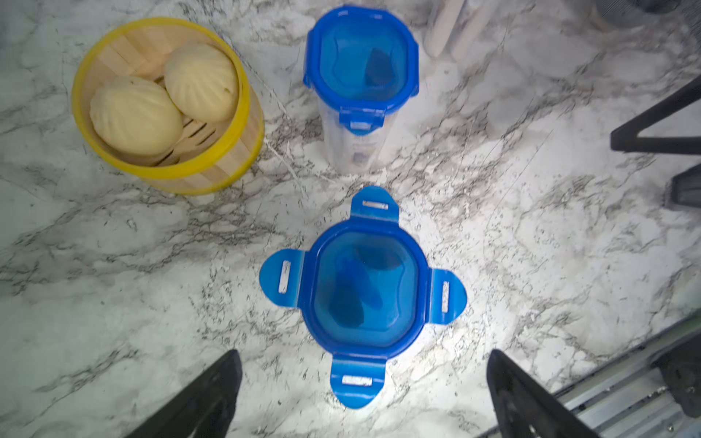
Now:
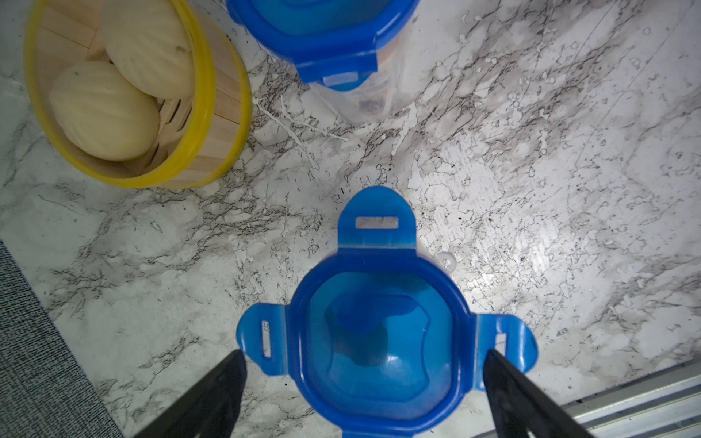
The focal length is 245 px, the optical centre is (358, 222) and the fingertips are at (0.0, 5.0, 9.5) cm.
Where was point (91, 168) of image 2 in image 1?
[107, 152]
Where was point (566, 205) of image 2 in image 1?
[483, 254]
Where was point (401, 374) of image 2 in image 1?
[380, 311]
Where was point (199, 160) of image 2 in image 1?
[214, 169]
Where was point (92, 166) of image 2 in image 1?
[107, 152]
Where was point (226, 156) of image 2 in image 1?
[232, 174]
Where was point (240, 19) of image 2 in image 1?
[310, 81]
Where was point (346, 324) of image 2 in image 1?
[348, 268]
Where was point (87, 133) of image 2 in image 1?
[119, 125]
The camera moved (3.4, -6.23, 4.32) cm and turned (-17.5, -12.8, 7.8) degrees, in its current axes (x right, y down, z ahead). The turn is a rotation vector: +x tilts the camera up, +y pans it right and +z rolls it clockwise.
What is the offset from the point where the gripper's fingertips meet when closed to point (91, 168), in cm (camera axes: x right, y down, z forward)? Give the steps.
In image 1: (107, 152)
Lens distortion: small
With the camera's turn undone = (107, 152) rotated by (17.5, 12.8, -7.8) degrees = (170, 114)
Parallax in x = 170 - 91 = 79 px
Pixels from centre = 170 - 358 = -188 px
Depth = (focal length × move right - pixels from centre × move ahead) / parallax = (245 × 3.4 - (-188) × 4.32) / 79 = (833 - (-812.16)) / 79 = 1645.16 / 79 = 20.8 cm
Right of the camera ≈ -22.7 cm
Down from the camera ≈ -4.3 cm
From the fingertips = (right, down, depth) - fingertips = (-22.7, -4.3, 20.8) - (0.0, 5.0, 9.5) = (-22.7, -9.3, 11.3) cm
Between the fingers? no
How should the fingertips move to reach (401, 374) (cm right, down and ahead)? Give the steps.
In image 1: (380, 311)
Lens distortion: small
With the camera's turn undone = (380, 311) rotated by (17.5, 12.8, -7.8) degrees = (441, 227)
Parallax in y = 227 - 374 = -147 px
Pixels from centre = 227 - 222 = 5 px
Depth = (focal length × move down - pixels from centre × move ahead) / parallax = (245 × (-6.23) - 5 × 4.32) / (-147) = (-1526.35 - 21.6) / (-147) = -1547.95 / (-147) = 10.5 cm
Right of the camera ≈ 1.8 cm
Down from the camera ≈ 6.1 cm
From the fingertips = (right, down, depth) - fingertips = (1.8, 6.1, 10.5) - (0.0, 5.0, 9.5) = (1.8, 1.1, 1.0) cm
Between the fingers? maybe
